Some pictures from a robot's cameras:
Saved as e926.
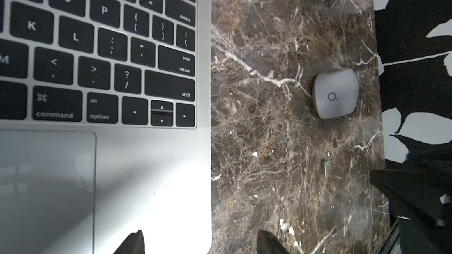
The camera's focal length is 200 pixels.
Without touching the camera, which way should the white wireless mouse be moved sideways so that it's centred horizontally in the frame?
left
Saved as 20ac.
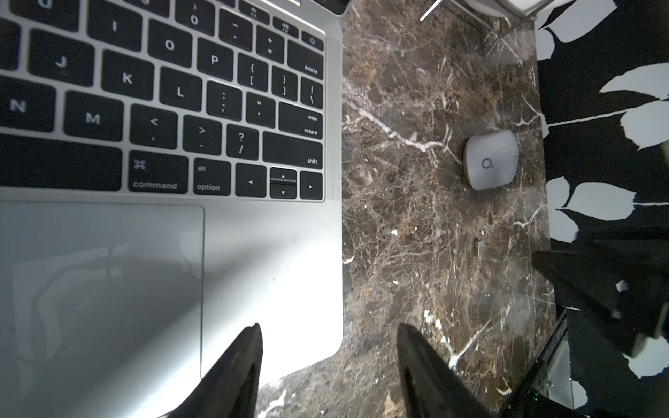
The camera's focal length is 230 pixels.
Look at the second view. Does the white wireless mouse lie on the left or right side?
right
